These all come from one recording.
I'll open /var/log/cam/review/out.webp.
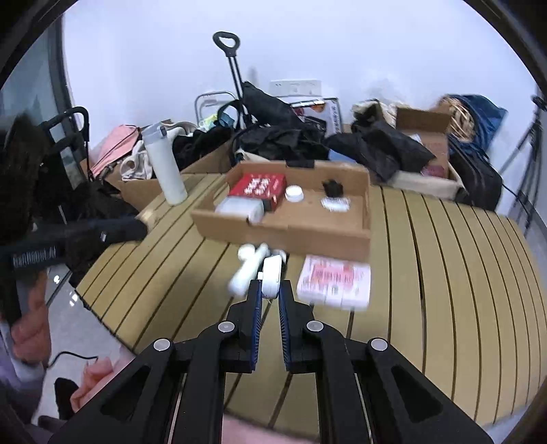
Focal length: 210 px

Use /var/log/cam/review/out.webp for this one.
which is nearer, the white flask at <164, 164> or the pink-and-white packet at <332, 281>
the pink-and-white packet
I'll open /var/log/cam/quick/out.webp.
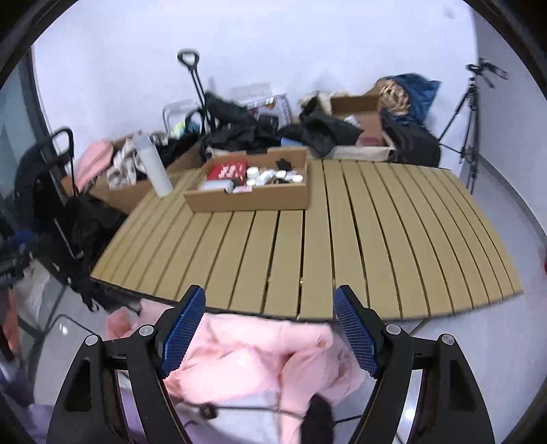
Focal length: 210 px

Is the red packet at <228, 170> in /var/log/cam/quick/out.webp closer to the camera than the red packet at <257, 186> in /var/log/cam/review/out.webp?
no
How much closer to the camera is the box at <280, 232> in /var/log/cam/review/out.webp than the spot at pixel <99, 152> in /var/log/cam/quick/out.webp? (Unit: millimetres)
710 millimeters
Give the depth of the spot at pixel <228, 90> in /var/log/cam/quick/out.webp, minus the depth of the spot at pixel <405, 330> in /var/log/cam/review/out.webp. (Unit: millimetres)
765 millimeters
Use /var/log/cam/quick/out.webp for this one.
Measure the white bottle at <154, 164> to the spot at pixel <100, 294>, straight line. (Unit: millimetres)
624 millimeters
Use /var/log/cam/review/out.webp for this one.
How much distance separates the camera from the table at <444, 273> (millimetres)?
268 millimeters
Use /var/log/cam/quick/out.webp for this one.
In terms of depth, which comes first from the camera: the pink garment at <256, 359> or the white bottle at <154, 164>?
the pink garment
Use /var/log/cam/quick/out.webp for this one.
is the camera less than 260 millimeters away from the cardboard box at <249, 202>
no
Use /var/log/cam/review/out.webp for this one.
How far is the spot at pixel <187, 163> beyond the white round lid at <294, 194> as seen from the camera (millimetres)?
265 millimeters
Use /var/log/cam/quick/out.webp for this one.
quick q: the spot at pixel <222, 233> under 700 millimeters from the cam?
yes
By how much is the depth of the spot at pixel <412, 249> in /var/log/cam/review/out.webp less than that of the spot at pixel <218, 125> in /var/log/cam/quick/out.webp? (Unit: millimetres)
603 millimeters
